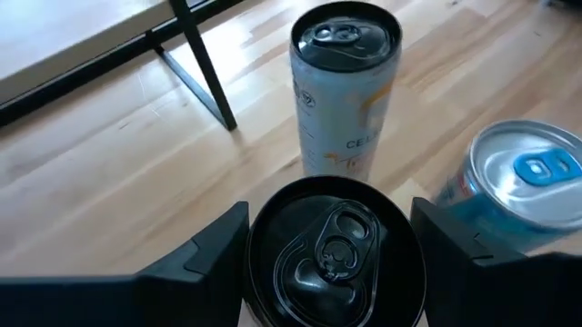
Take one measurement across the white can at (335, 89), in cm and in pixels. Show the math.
Actual span ≈ 5.1 cm
Edge pixels: (293, 85), (389, 94)
Span in pixels = √((389 - 293)² + (94 - 85)²) = 96 px
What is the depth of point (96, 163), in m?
0.31
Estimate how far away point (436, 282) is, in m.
0.07
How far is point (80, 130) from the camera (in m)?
0.34
